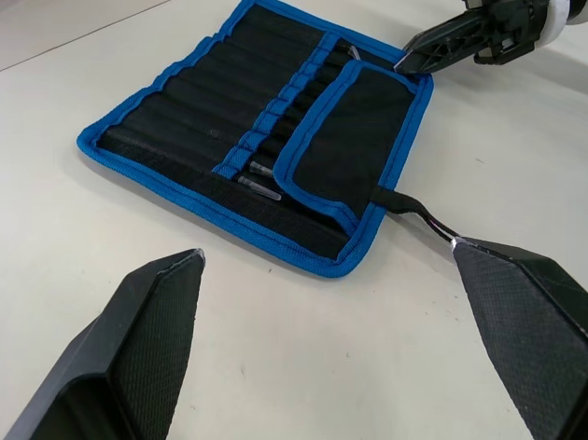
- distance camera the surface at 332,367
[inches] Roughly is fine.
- 6 in
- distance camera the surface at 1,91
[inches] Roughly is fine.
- 9 in
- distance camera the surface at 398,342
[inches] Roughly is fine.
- 7 in
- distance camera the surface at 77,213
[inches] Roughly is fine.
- 7 in
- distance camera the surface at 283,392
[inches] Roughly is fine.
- 6 in
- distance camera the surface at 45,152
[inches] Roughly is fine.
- 8 in
